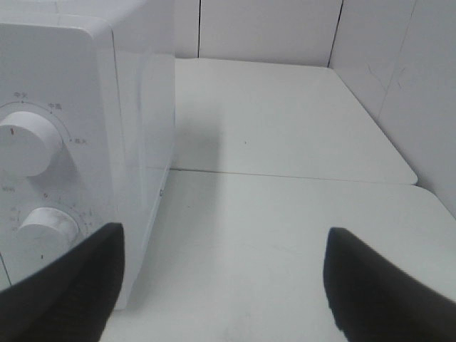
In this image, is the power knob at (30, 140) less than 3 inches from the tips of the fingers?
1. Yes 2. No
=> 2. No
